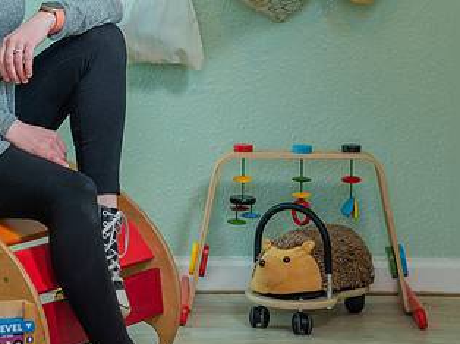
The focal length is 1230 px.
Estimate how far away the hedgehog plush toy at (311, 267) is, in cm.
279.0
